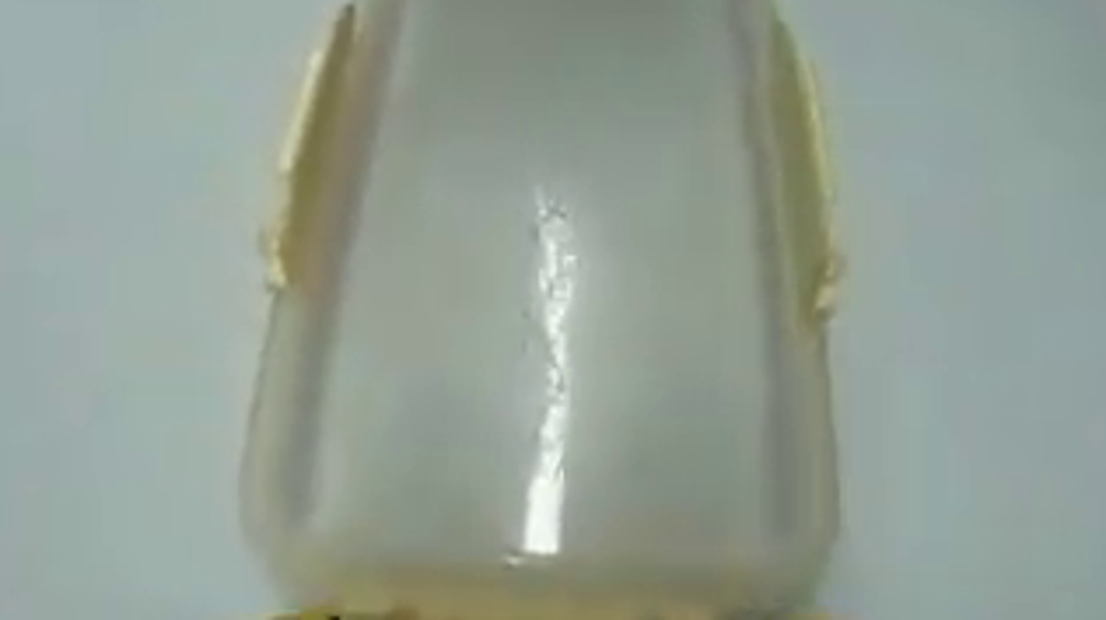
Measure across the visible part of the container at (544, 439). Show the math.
Physical span ≈ 11.6 cm
Opposite edges: (273, 305), (822, 313)
Span in pixels = √((822 - 273)² + (313 - 305)²) = 549 px
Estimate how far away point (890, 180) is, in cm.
16.4
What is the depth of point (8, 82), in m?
0.186
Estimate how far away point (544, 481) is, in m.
0.135
